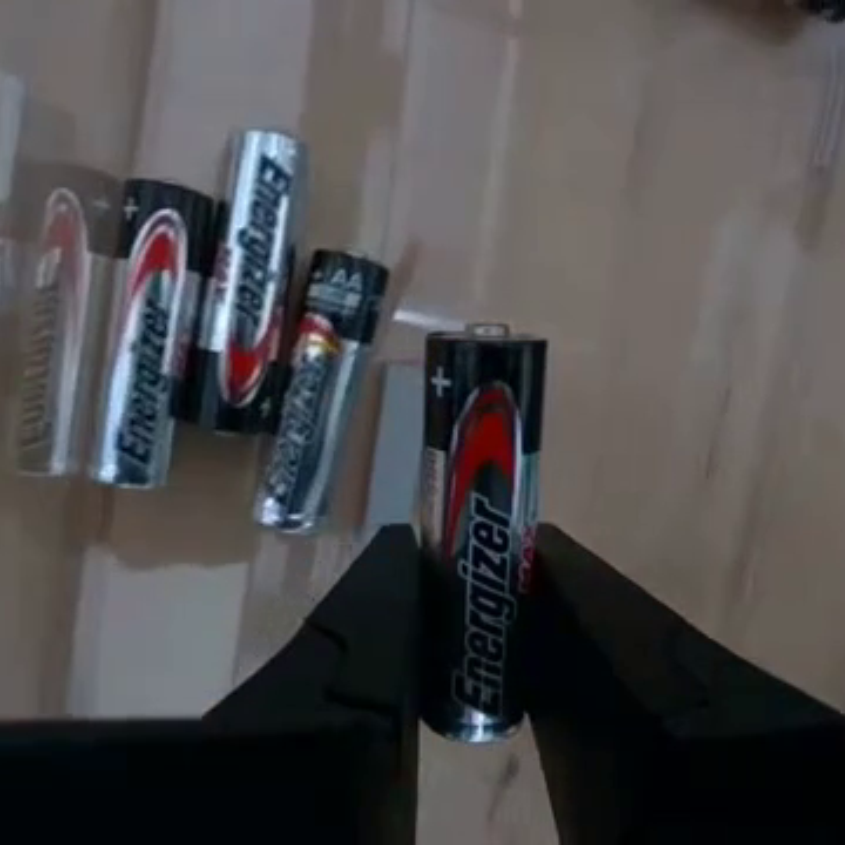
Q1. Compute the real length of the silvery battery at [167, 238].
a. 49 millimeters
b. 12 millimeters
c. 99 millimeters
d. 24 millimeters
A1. a

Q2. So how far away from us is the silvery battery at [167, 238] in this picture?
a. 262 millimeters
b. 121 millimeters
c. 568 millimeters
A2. b

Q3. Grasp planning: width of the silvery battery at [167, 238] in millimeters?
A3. 12 millimeters

